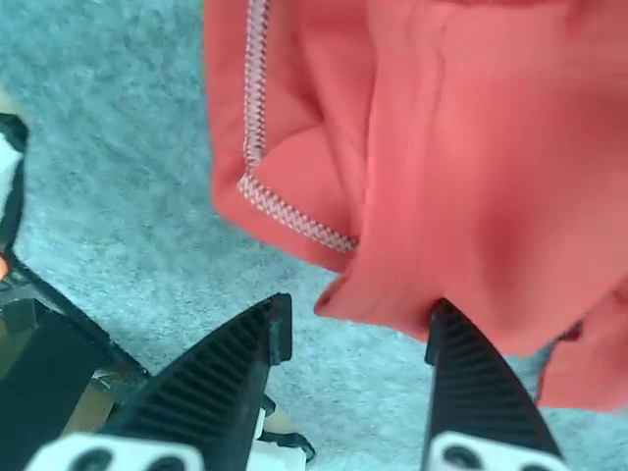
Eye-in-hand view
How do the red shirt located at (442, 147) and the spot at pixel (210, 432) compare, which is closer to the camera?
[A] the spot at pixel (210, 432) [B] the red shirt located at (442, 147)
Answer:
[A]
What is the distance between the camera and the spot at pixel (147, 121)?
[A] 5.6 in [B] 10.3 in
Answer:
[A]
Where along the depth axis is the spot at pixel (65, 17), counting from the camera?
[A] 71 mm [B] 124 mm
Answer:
[B]
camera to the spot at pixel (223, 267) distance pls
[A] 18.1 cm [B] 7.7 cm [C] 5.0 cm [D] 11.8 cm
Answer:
[A]
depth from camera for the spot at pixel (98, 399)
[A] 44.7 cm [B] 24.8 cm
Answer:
[B]
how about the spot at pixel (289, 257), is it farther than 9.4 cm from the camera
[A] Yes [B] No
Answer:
[A]
